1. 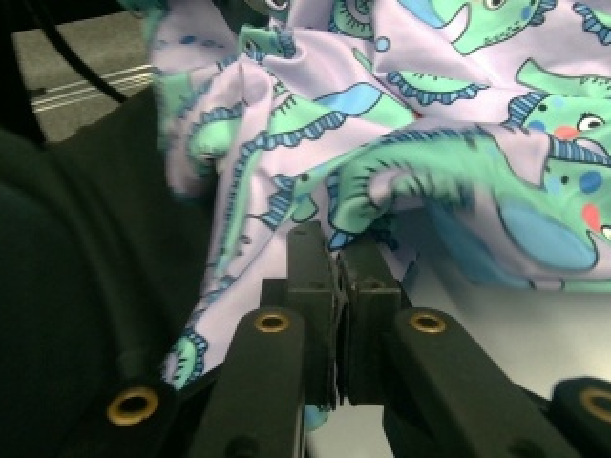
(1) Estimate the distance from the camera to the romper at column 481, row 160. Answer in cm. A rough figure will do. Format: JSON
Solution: {"result_cm": 10}
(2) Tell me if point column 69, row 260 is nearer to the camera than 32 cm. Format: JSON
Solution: {"result": true}
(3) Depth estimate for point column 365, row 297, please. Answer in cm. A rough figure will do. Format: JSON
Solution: {"result_cm": 8}
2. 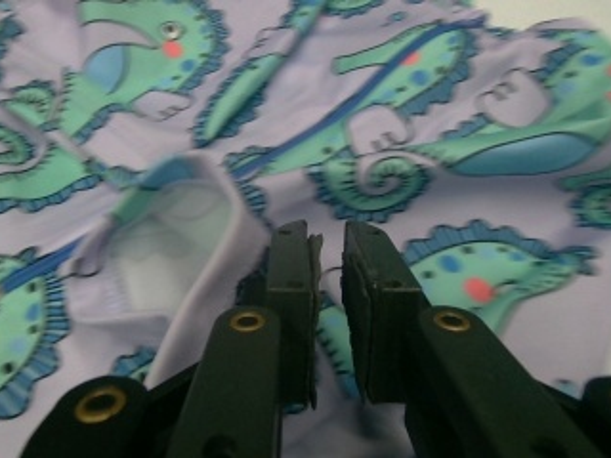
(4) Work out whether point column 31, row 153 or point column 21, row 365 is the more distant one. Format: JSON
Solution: {"result": "point column 31, row 153"}
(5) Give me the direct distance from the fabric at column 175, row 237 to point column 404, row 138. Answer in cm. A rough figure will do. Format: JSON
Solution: {"result_cm": 9}
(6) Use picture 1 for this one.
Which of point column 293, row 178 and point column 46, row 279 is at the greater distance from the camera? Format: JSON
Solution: {"result": "point column 46, row 279"}
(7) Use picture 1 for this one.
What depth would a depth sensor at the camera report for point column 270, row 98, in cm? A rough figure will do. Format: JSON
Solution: {"result_cm": 16}
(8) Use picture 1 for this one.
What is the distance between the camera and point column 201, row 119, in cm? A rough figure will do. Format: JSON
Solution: {"result_cm": 17}
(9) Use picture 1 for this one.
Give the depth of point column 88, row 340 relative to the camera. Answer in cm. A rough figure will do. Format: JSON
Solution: {"result_cm": 19}
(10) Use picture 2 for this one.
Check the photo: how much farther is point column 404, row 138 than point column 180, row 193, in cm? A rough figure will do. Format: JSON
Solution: {"result_cm": 2}
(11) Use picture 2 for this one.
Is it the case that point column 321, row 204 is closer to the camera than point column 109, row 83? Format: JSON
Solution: {"result": true}
